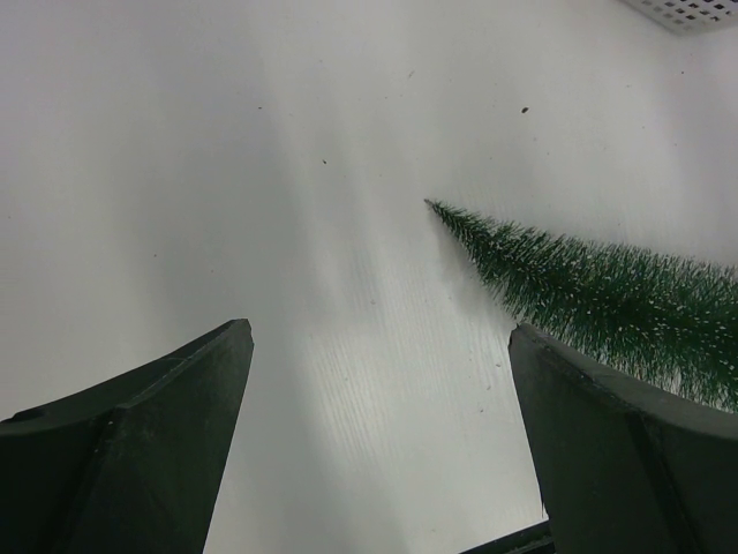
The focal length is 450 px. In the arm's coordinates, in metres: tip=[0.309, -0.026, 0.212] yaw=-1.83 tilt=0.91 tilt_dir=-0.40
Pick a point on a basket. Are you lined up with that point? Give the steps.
Basket: pixel (695, 22)
Where the gripper would land, going straight down: (336, 309)
Offset right in the image: about 0.286 m
Offset up in the image: about 0.229 m
Image right, in the arm's axes = (cos(yaw), sin(yaw)) = (cos(-1.83), sin(-1.83)) = (-0.256, -0.967)
Image up, in the arm's axes = (-sin(yaw), cos(yaw)) = (0.967, -0.256)
Move = offset right * image right + offset up * image up = 0.286 * (-0.256, -0.967) + 0.229 * (0.967, -0.256) = (0.148, -0.335) m
Target = tip + move = (0.309, -0.026) + (0.148, -0.335) = (0.457, -0.361) m
Distance to move = sqrt(0.148^2 + (-0.335)^2) = 0.366 m
Lined up (within 0.02 m)? 0.366 >= 0.02, so no
